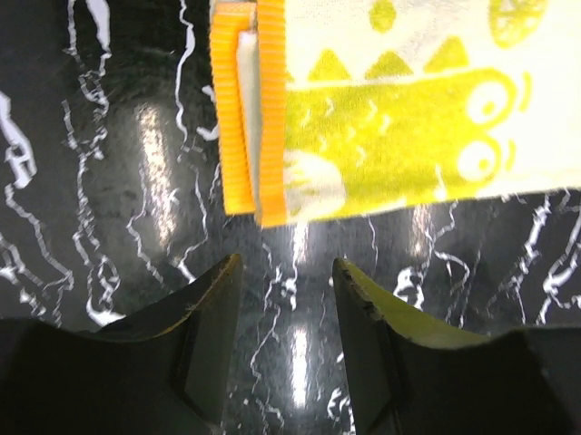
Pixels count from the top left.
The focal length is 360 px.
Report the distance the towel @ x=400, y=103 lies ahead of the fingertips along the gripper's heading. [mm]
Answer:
Approx. 98 mm
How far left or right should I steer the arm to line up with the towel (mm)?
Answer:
63 mm to the right
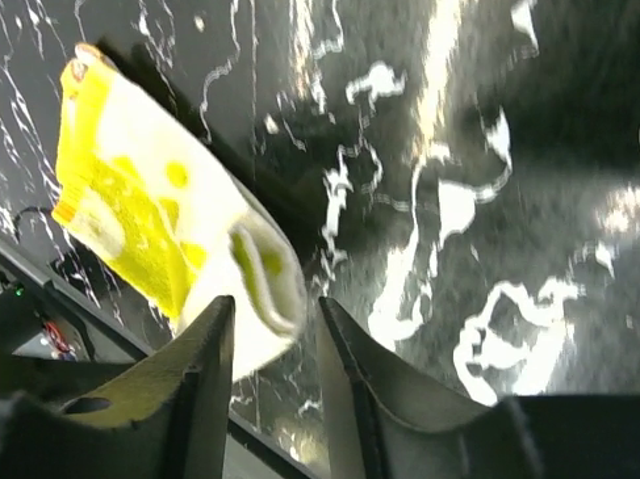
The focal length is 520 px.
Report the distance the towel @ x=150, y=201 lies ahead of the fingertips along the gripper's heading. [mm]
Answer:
Approx. 115 mm
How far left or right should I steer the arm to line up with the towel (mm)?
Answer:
68 mm to the left
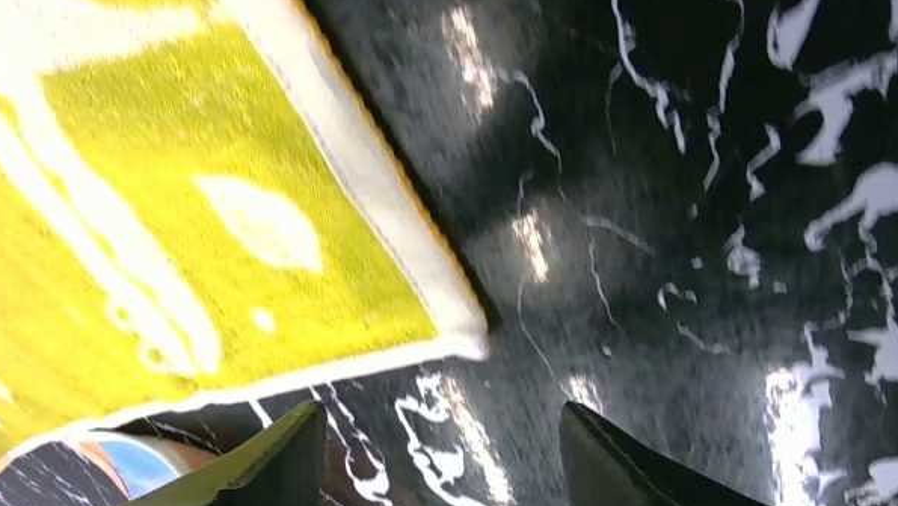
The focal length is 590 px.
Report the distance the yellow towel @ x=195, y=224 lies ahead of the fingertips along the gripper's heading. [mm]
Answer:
Approx. 57 mm
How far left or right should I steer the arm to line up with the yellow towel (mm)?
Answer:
73 mm to the left
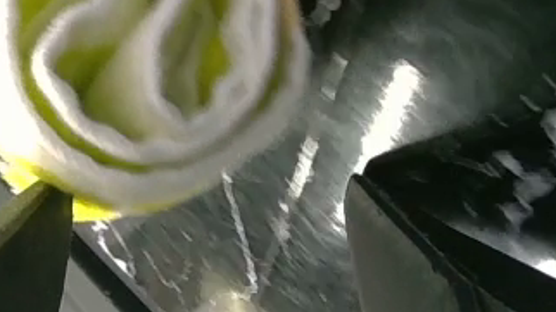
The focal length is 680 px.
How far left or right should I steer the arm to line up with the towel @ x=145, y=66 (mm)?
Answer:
11 mm to the left
